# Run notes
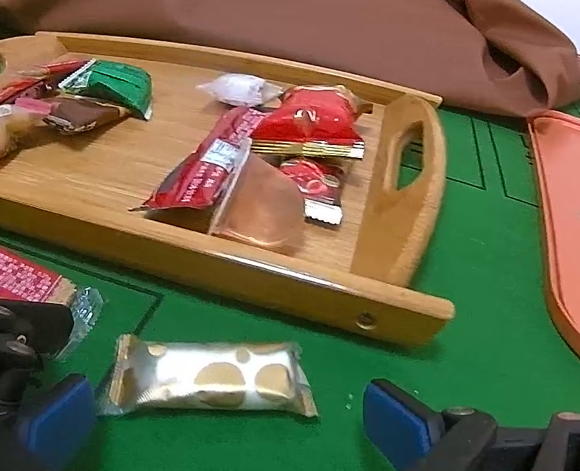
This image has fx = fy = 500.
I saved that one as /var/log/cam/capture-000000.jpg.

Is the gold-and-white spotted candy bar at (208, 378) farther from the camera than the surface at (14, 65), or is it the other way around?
The surface at (14, 65).
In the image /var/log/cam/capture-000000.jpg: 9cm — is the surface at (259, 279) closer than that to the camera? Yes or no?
No.
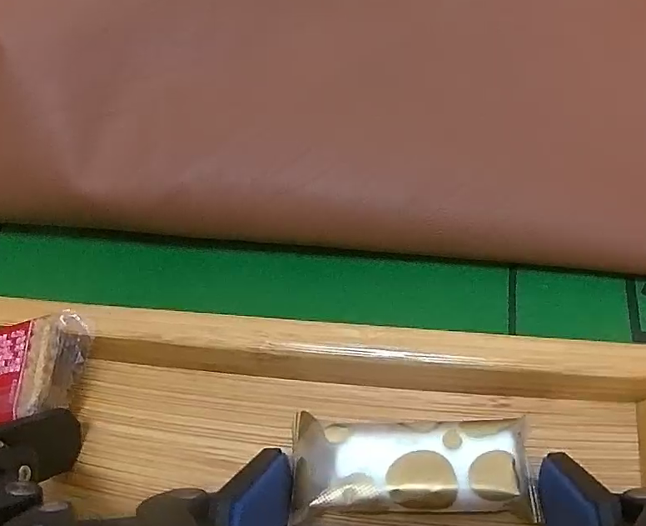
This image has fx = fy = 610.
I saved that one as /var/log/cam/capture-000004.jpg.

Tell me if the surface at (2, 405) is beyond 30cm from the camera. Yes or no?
No.
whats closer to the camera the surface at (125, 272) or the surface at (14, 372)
The surface at (14, 372).
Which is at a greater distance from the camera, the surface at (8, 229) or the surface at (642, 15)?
The surface at (8, 229).
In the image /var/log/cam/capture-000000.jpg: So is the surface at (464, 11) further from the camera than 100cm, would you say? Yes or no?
No.
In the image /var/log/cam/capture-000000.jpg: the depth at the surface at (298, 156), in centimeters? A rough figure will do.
28cm.
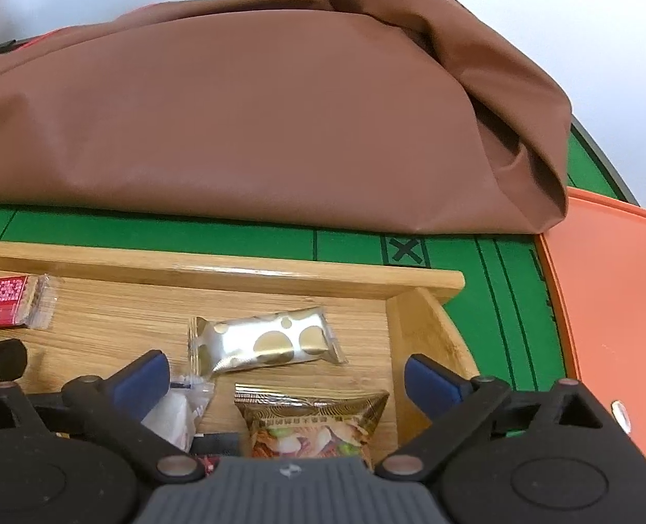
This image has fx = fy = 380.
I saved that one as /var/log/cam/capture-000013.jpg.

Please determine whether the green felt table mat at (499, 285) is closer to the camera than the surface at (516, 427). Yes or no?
No.
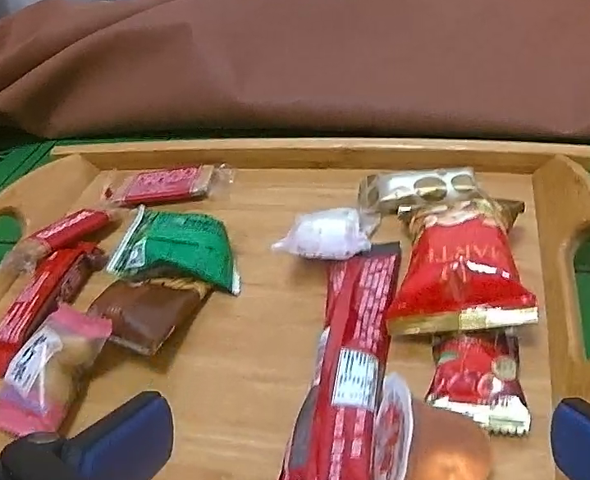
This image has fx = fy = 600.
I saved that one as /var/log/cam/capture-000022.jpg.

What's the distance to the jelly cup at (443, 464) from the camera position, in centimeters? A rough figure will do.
19cm.
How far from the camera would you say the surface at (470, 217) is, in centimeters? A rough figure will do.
26cm.
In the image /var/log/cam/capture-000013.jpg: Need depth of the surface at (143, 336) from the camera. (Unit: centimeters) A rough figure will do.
18cm.
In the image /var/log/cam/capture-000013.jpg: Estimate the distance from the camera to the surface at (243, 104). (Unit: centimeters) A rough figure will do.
24cm.
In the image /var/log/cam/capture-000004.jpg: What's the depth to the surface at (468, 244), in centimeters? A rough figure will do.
21cm.
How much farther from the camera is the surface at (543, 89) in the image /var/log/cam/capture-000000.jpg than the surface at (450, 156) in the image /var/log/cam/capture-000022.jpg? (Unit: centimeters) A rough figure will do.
8cm.
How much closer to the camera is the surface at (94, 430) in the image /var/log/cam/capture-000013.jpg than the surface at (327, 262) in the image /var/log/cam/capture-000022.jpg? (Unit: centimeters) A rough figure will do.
25cm.
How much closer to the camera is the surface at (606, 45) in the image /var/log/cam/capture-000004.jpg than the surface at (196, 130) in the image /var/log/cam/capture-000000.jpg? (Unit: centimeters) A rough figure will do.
9cm.
